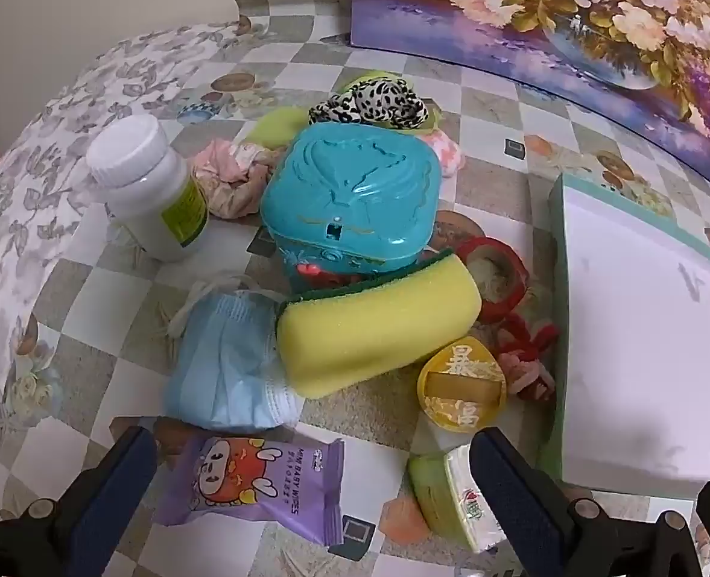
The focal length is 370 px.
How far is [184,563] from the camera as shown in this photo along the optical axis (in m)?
0.15

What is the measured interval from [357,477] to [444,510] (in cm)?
5.4

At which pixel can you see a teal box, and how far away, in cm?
(349, 193), 16.5 cm

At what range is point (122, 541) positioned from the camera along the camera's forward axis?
0.15 m

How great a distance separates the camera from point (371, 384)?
212mm

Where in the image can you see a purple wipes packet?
(253,489)

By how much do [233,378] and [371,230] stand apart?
0.11 meters

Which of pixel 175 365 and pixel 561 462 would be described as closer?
pixel 561 462

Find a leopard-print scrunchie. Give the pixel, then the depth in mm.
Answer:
(367, 103), 230 mm

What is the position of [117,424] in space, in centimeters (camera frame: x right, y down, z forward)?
(-15.3, 8.6, 19.2)

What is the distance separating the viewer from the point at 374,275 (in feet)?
0.58

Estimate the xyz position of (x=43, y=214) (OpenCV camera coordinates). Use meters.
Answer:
(-0.318, -0.087, 0.278)

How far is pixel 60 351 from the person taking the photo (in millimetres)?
212

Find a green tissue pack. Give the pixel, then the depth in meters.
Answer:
(446, 495), 0.155 meters

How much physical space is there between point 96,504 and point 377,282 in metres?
0.14

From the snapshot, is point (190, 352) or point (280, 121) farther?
point (280, 121)

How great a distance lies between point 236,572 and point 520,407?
19.7 centimetres

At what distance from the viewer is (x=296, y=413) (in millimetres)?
196

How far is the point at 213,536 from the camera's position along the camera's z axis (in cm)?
16.5

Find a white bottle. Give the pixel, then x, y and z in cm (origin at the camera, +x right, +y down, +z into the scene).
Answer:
[150, 187], at (-11.7, -6.2, 18.8)

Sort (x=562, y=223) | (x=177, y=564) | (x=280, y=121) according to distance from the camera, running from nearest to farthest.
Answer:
(x=177, y=564), (x=562, y=223), (x=280, y=121)

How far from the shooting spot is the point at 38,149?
337mm

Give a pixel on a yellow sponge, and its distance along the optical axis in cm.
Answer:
(373,326), 15.4 cm
